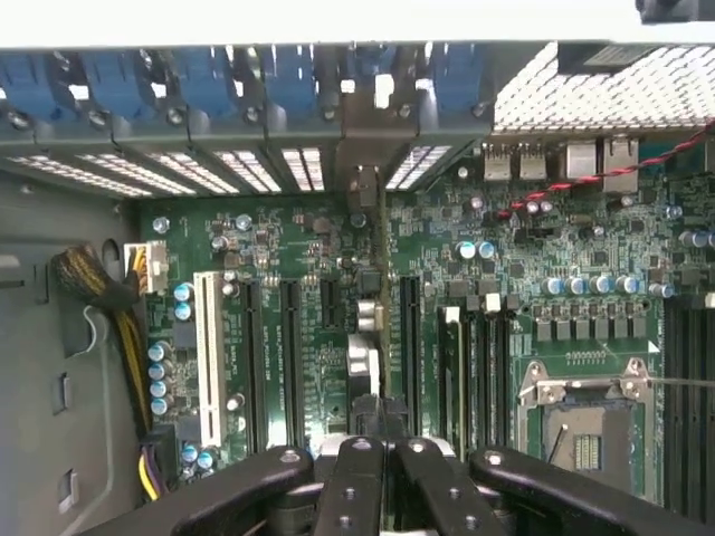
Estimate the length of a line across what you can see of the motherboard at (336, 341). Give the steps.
True size: about 27.0 cm
Opposite edges: (149, 349), (664, 327)
Size in the image = sqrt((664 - 149)^2 + (349 - 327)^2) = 515 px
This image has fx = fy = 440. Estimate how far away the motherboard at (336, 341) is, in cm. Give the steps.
Depth = focal length * true size / size in the image = 440 * 27.0 / 515 = 23.1 cm
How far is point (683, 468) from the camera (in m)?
0.238
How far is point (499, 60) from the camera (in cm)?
10.6
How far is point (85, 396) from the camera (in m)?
0.182
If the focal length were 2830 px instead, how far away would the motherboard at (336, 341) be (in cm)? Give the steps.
Depth = focal length * true size / size in the image = 2830 * 27.0 / 515 = 148.4 cm
